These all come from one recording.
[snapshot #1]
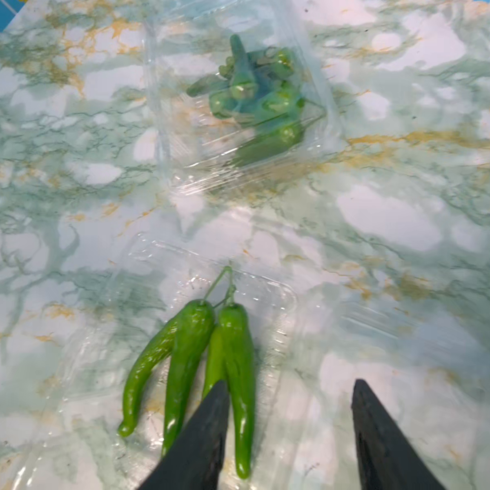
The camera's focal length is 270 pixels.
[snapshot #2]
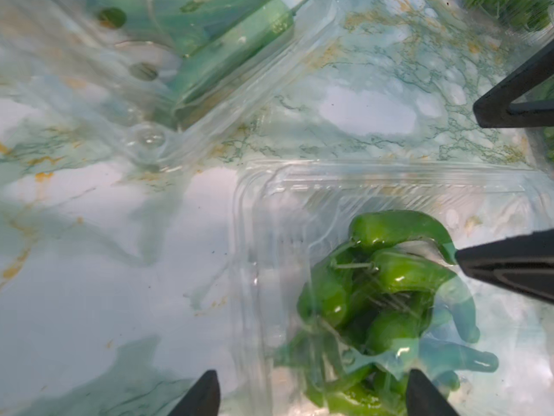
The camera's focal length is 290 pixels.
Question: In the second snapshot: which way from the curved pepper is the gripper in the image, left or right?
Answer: left

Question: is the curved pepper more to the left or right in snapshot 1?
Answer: left

